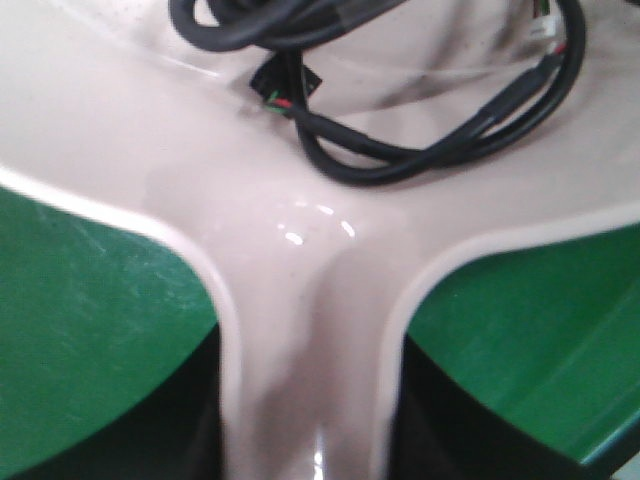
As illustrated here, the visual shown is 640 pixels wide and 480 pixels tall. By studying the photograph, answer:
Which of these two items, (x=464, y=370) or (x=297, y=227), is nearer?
(x=297, y=227)

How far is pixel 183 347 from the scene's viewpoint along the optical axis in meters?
0.176

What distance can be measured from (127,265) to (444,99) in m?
0.112

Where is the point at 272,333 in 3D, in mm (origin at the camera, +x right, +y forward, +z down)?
(-7, 103, 23)

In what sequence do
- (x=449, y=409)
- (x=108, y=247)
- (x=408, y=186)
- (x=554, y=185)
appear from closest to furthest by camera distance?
(x=449, y=409), (x=554, y=185), (x=408, y=186), (x=108, y=247)

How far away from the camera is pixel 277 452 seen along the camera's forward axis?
0.092m

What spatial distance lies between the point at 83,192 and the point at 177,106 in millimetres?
57

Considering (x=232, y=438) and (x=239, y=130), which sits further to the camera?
(x=239, y=130)

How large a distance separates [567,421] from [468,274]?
0.072 metres

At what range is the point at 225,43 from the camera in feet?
0.355

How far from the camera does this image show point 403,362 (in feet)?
0.296

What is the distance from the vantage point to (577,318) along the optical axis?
6.43 inches

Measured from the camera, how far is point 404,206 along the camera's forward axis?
119 millimetres

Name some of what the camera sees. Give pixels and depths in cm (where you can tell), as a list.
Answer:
- dustpan (300,251): 11.6 cm
- cable (400,149)

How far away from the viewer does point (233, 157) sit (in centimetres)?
12.9

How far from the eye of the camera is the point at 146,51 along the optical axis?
0.133 metres

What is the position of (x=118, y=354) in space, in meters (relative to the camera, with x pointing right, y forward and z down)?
(-0.067, 0.179, 0.048)

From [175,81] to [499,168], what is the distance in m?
0.091
